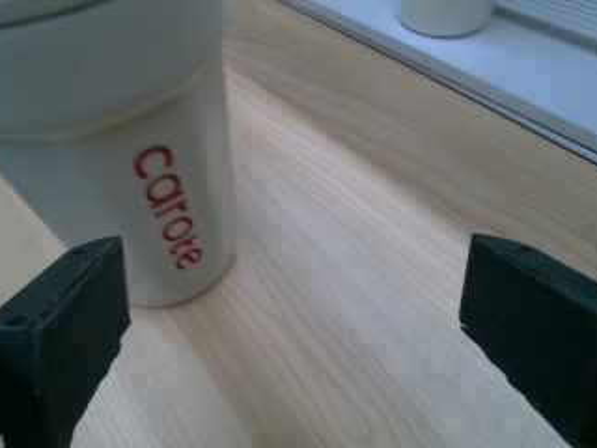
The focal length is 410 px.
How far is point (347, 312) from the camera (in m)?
0.177
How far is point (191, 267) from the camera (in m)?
0.164
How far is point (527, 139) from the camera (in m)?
0.234
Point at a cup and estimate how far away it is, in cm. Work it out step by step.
Position in the image: (441, 21)
Opposite edges: (400, 18), (487, 18)
Span in pixels = 487 - 400 = 87 px
Actual span ≈ 5.6 cm
Distance = focal length × actual span / span in pixels = 410 × 5.6 / 87 = 26.4 cm
